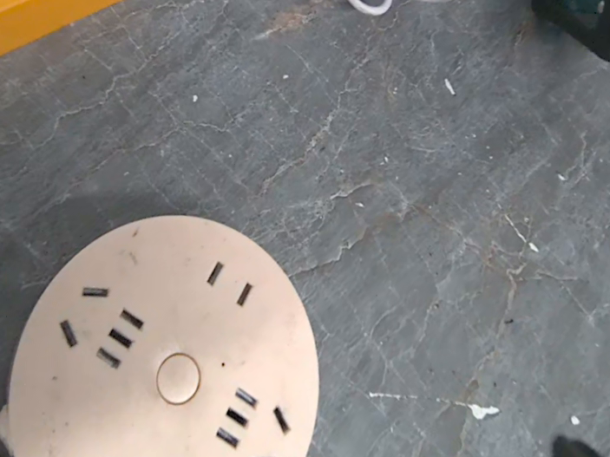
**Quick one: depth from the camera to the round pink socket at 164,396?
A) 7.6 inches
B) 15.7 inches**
A) 7.6 inches

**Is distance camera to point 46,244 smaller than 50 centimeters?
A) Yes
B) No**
A) Yes

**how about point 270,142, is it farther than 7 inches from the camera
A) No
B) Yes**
B) Yes

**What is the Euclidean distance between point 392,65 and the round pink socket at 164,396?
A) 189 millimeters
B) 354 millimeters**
A) 189 millimeters

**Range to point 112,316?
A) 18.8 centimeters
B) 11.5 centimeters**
A) 18.8 centimeters

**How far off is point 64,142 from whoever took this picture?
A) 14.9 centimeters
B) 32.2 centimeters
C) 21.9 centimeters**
C) 21.9 centimeters

